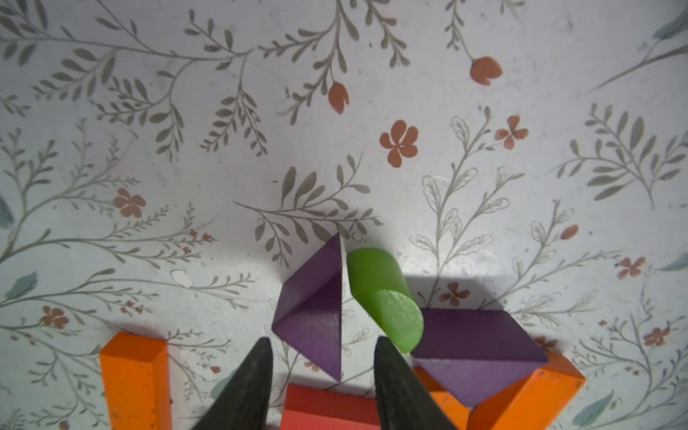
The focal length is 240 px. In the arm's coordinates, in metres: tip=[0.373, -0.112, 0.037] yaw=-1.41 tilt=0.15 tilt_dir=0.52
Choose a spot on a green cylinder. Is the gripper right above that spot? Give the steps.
Green cylinder: at (384, 294)
Where the gripper would land: (328, 338)
Gap right in the image ≈ 0.021 m
Gap up in the image ≈ 0.019 m
Image right, in the arm's axes = (cos(yaw), sin(yaw)) = (cos(-1.41), sin(-1.41)) = (0.160, -0.987)
Image up, in the arm's axes = (-sin(yaw), cos(yaw)) = (0.987, 0.160)
Move = gap right · image right + gap up · image up = 0.021 · (0.160, -0.987) + 0.019 · (0.987, 0.160) = (0.022, -0.018) m
Target = tip + move = (0.373, -0.112) + (0.022, -0.018) = (0.395, -0.130) m
Length of the move = √(0.022² + (-0.018)²) = 0.028 m
Lined up (within 0.02 m)? 0.028 ≥ 0.02, so no
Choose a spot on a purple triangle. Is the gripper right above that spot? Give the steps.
Purple triangle: at (316, 316)
Where the gripper would land: (328, 338)
Gap right in the image ≈ -0.006 m
Gap up in the image ≈ 0.009 m
Image right, in the arm's axes = (cos(yaw), sin(yaw)) = (cos(-1.41), sin(-1.41)) = (0.160, -0.987)
Image up, in the arm's axes = (-sin(yaw), cos(yaw)) = (0.987, 0.160)
Move = gap right · image right + gap up · image up = -0.006 · (0.160, -0.987) + 0.009 · (0.987, 0.160) = (0.008, 0.007) m
Target = tip + move = (0.373, -0.112) + (0.008, 0.007) = (0.381, -0.105) m
Length of the move = √(0.008² + 0.007²) = 0.011 m
Lined up (within 0.02 m)? 0.011 < 0.02, so yes
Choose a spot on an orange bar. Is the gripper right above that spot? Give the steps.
Orange bar: at (133, 380)
Where the gripper would land: (328, 338)
Gap right in the image ≈ -0.107 m
Gap up in the image ≈ -0.045 m
Image right, in the arm's axes = (cos(yaw), sin(yaw)) = (cos(-1.41), sin(-1.41)) = (0.160, -0.987)
Image up, in the arm's axes = (-sin(yaw), cos(yaw)) = (0.987, 0.160)
Move = gap right · image right + gap up · image up = -0.107 · (0.160, -0.987) + (-0.045) · (0.987, 0.160) = (-0.062, 0.098) m
Target = tip + move = (0.373, -0.112) + (-0.062, 0.098) = (0.311, -0.014) m
Length of the move = √((-0.062)² + 0.098²) = 0.116 m
Lined up (within 0.02 m)? 0.116 ≥ 0.02, so no
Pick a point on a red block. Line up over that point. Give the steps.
Red block: at (326, 405)
Where the gripper would land: (328, 338)
Gap right in the image ≈ -0.002 m
Gap up in the image ≈ -0.068 m
Image right, in the arm's axes = (cos(yaw), sin(yaw)) = (cos(-1.41), sin(-1.41)) = (0.160, -0.987)
Image up, in the arm's axes = (-sin(yaw), cos(yaw)) = (0.987, 0.160)
Move = gap right · image right + gap up · image up = -0.002 · (0.160, -0.987) + (-0.068) · (0.987, 0.160) = (-0.067, -0.009) m
Target = tip + move = (0.373, -0.112) + (-0.067, -0.009) = (0.306, -0.121) m
Length of the move = √((-0.067)² + (-0.009)²) = 0.068 m
Lined up before the move (within 0.02 m)? 0.068 ≥ 0.02, so no
